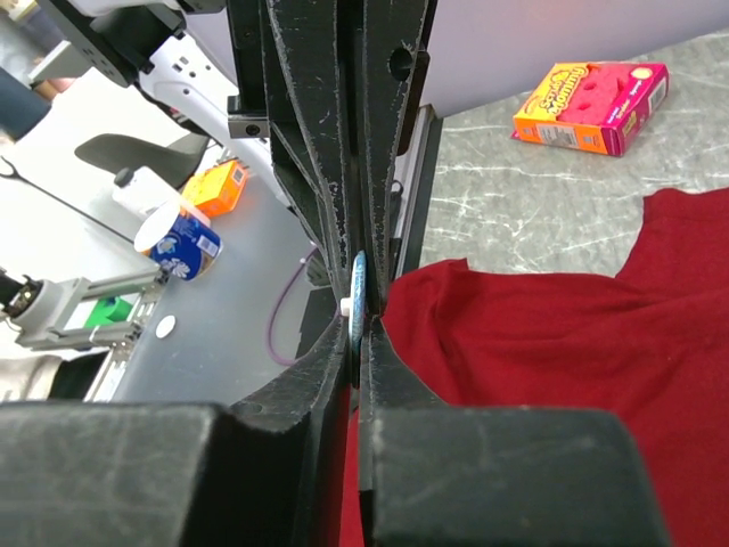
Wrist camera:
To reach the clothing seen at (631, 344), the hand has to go right.
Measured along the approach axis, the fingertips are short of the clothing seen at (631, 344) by 10.9 centimeters.
